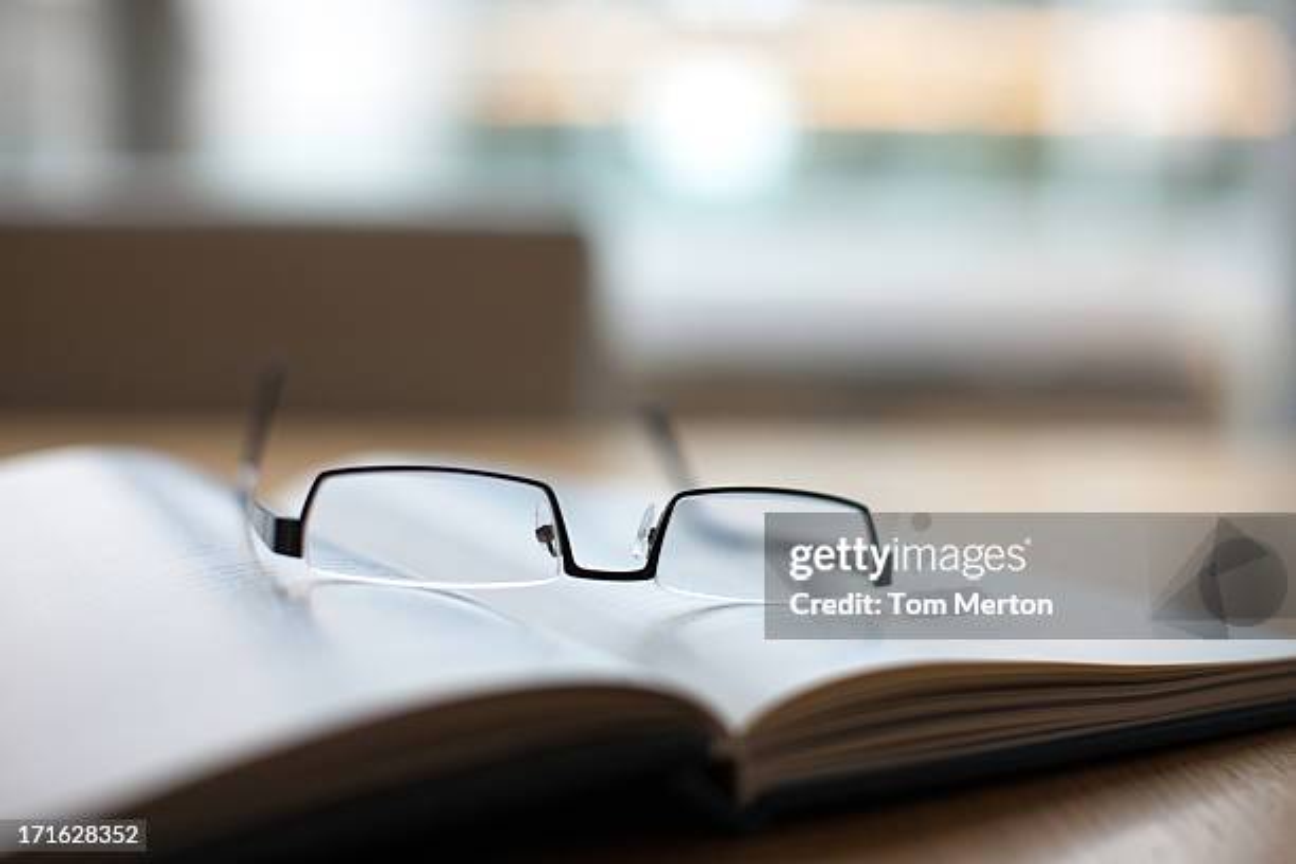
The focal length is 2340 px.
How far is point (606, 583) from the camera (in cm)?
45.3
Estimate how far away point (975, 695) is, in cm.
39.2
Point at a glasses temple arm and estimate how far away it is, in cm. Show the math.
Location: (250, 469)
Edges: (261, 373), (272, 549)
Apparent size = √((272 − 261)² + (549 − 373)²) = 176 px
Physical size ≈ 4.4 cm
Depth = focal length × physical size ÷ apparent size = 2340 × 4.4 ÷ 176 = 58.5 cm
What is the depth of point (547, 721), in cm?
35.9
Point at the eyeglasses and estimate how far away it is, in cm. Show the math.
Location: (519, 526)
Edges: (246, 507), (875, 538)
Apparent size = √((875 − 246)² + (538 − 507)²) = 630 px
Physical size ≈ 13.0 cm
Depth = focal length × physical size ÷ apparent size = 2340 × 13.0 ÷ 630 = 48.3 cm
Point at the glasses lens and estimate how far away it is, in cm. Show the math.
Location: (433, 528)
Edges: (306, 522), (558, 538)
Apparent size = √((558 − 306)² + (538 − 522)²) = 253 px
Physical size ≈ 5.3 cm
Depth = focal length × physical size ÷ apparent size = 2340 × 5.3 ÷ 253 = 49.0 cm
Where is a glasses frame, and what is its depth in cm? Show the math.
Location: (297, 526)
Edges: (240, 481), (875, 526)
Apparent size = √((875 − 240)² + (526 − 481)²) = 637 px
Physical size ≈ 12.0 cm
Depth = focal length × physical size ÷ apparent size = 2340 × 12.0 ÷ 637 = 44.1 cm
